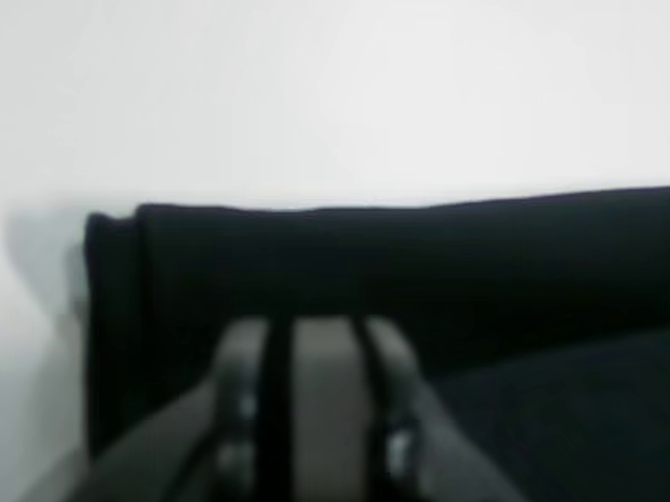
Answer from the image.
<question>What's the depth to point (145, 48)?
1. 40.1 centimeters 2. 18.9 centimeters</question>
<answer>2</answer>
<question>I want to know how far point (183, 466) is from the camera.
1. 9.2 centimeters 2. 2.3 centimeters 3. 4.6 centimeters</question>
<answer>1</answer>
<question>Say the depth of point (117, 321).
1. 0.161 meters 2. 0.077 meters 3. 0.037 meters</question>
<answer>1</answer>
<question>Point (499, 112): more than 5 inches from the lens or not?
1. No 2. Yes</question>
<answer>2</answer>
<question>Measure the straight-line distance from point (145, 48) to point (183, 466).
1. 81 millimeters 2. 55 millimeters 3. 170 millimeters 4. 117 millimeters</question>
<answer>4</answer>
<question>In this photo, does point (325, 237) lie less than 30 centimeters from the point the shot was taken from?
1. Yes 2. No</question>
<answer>1</answer>
